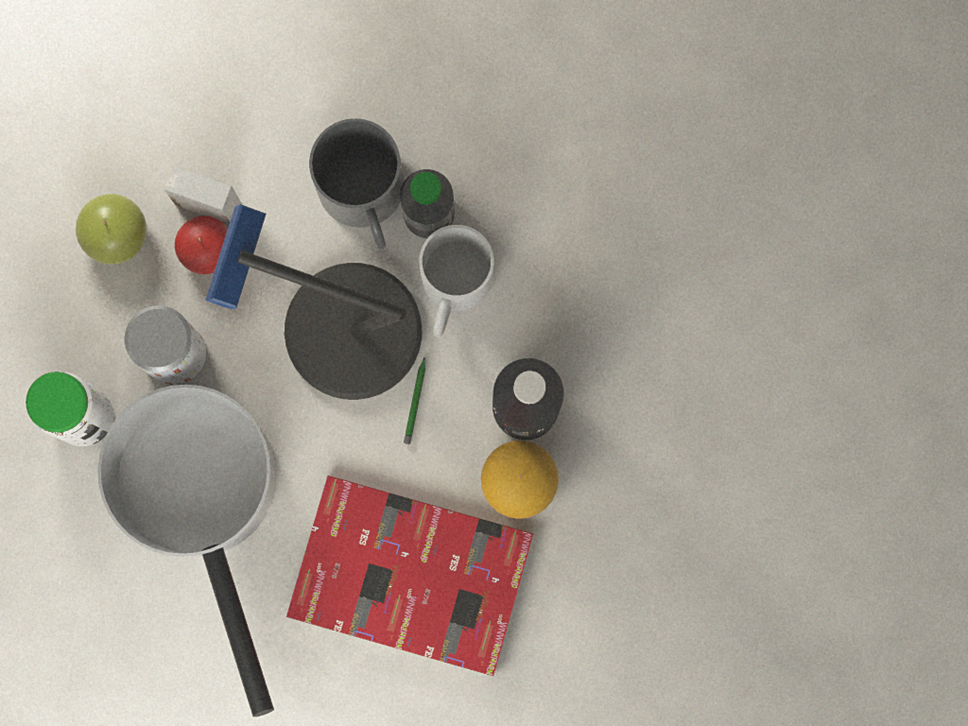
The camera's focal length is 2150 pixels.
(1) depth from camera for the can at x=164, y=345
A rough figure will do.
Solution: 2.1 meters.
(2) From where this photo was taken, how far away is the mug at x=456, y=270? A rough figure will do.
Solution: 2.2 meters.
(3) Need depth of the spot at x=810, y=332 from the camera. A rough figure will do.
Solution: 2.2 meters.
(4) I need to know if the spot at x=308, y=545 is closer than 4 meters to the camera.
Solution: Yes.
(5) I want to know how far the pen at x=415, y=403 is from the camera. A rough figure will do.
Solution: 2.2 meters.
(6) Tell me the distance between the can at x=164, y=345 and the bottle at x=426, y=202. A rough figure will do.
Solution: 0.3 meters.
